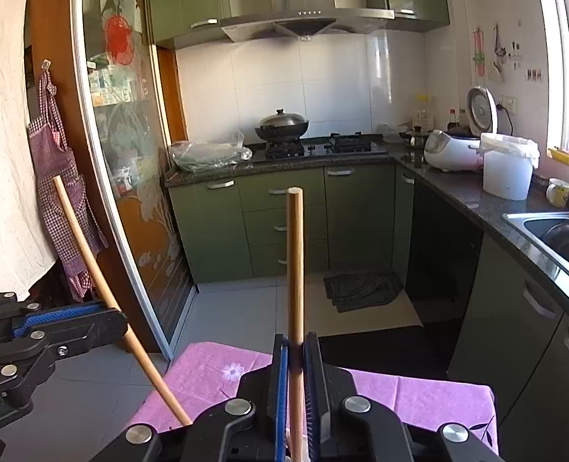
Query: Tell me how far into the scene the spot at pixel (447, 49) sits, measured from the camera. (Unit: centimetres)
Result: The depth is 156.3 centimetres.
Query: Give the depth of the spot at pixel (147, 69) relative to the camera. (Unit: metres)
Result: 1.520 metres from the camera.
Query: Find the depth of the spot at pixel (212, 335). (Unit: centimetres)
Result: I'd estimate 164.0 centimetres.
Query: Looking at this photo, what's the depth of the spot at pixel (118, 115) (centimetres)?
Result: Somewhere near 124.6 centimetres.
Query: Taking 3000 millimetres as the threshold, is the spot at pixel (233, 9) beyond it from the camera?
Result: No.
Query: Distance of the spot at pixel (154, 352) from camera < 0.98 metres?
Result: No.
